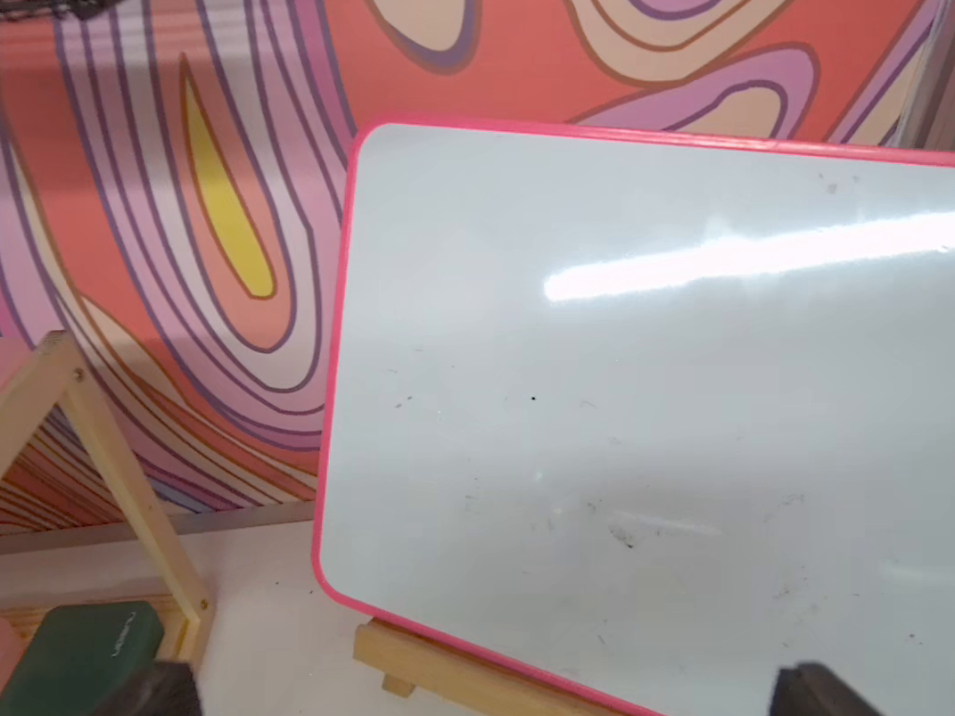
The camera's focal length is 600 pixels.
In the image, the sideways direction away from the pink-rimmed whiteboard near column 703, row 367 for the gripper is left.
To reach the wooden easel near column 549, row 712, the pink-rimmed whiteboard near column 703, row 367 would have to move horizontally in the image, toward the left.
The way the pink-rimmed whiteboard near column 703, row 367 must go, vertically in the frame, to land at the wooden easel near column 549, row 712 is down.
